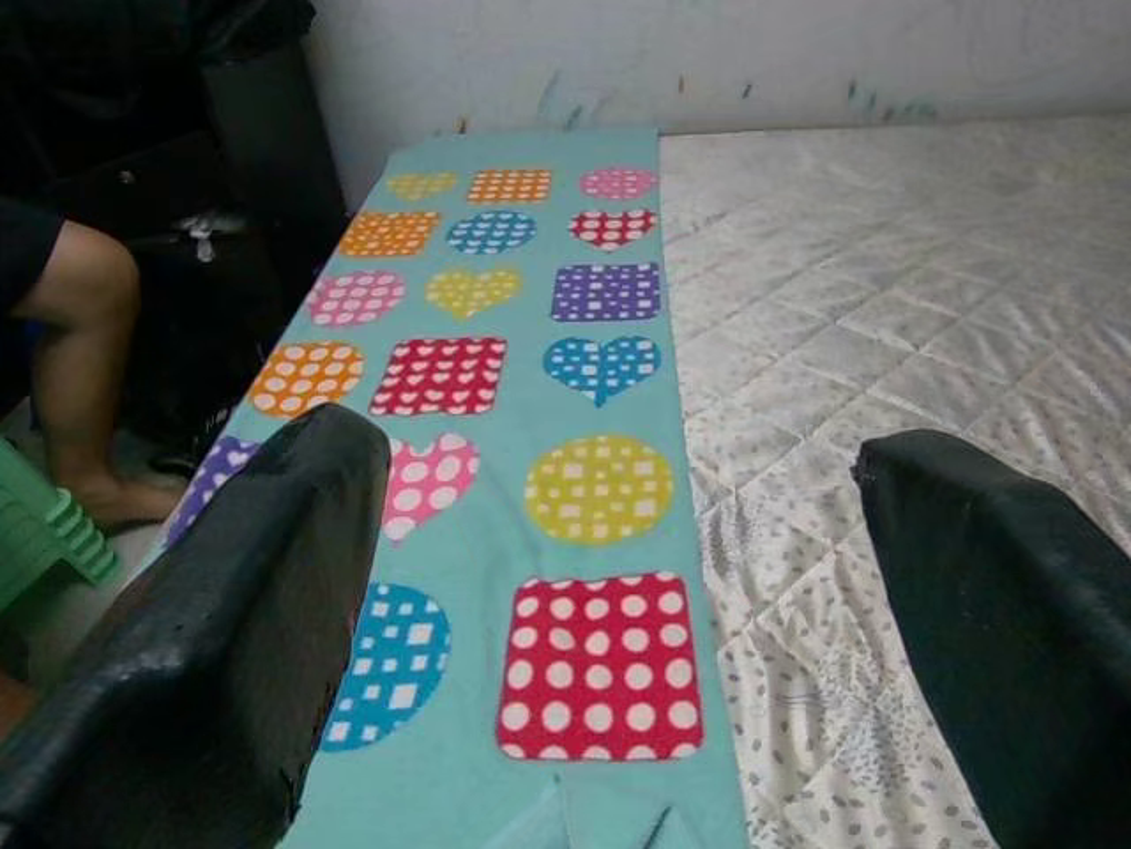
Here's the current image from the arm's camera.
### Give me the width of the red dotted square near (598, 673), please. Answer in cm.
13.5

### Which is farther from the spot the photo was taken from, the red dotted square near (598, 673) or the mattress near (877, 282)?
mattress

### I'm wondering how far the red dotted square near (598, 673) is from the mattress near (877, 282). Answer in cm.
61.9

